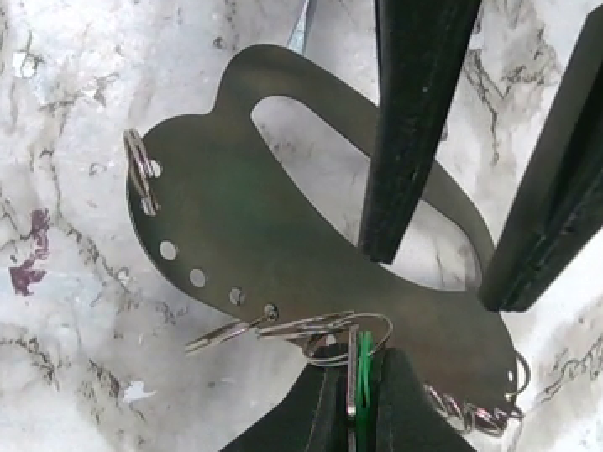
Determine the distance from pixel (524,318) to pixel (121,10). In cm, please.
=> about 17 cm
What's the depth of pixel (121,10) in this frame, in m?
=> about 0.21 m
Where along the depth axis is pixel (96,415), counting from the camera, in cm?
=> about 20 cm
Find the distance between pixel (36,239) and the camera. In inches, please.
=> about 8 in
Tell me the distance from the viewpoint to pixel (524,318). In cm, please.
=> about 23 cm
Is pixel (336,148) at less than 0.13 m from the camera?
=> no
